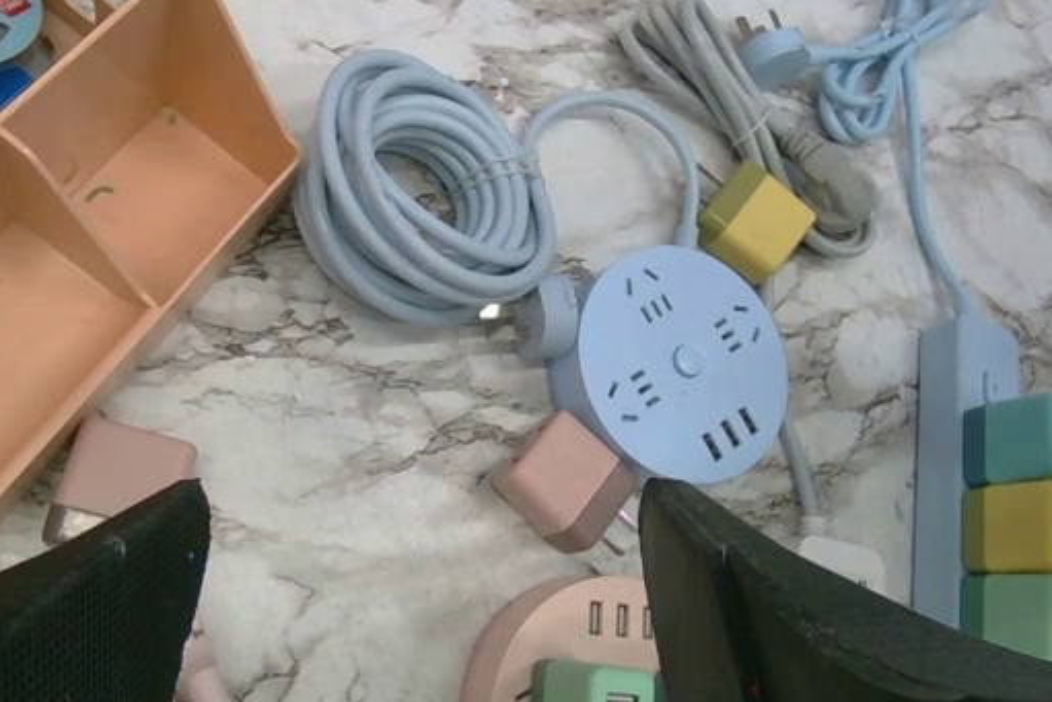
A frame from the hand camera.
<question>Give me the width of the yellow plug @ (758, 221), please.</question>
<answer>45 millimeters</answer>
